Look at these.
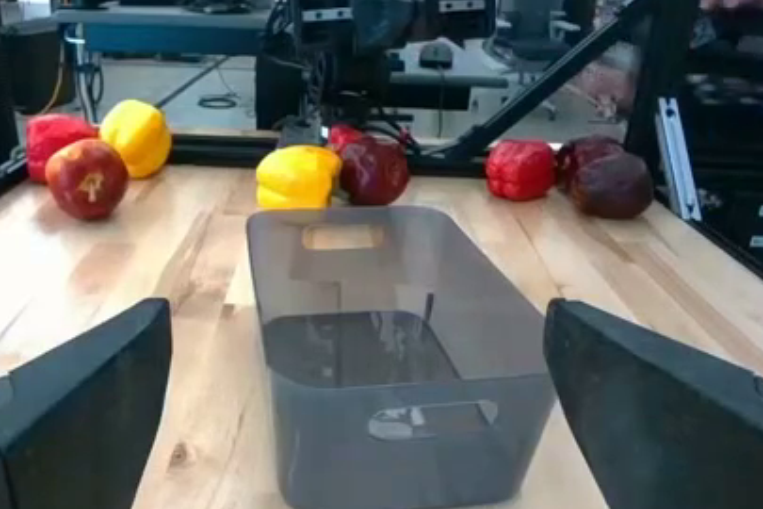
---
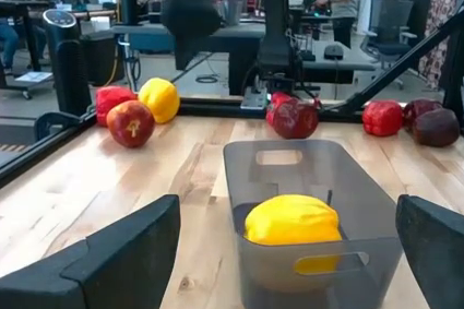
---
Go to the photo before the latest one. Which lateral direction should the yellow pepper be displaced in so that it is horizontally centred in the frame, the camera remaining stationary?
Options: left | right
right
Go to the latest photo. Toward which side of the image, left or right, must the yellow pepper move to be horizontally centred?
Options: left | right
right
